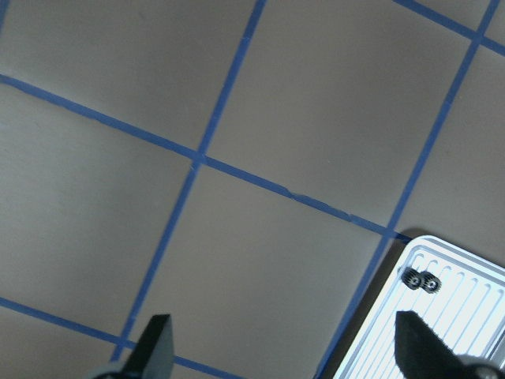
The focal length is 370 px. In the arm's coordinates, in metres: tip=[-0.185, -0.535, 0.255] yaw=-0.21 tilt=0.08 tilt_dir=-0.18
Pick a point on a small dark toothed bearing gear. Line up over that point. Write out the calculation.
Small dark toothed bearing gear: at (432, 284)
Where the gripper would land: (247, 215)
Gap right in the image ≈ 0.219 m
Gap up in the image ≈ -0.091 m
Image right, in the arm's axes = (cos(yaw), sin(yaw)) = (cos(-0.21), sin(-0.21)) = (0.978, -0.208)
Image up, in the arm's axes = (-sin(yaw), cos(yaw)) = (0.208, 0.978)
Move = gap right × image right + gap up × image up = 0.219 × (0.978, -0.208) + (-0.091) × (0.208, 0.978) = (0.195, -0.135) m
Target = tip + move = (-0.185, -0.535) + (0.195, -0.135) = (0.010, -0.670) m
Length of the move = √(0.195² + (-0.135)²) = 0.237 m
Lined up already (within 0.02 m)? 0.237 ≥ 0.02, so no
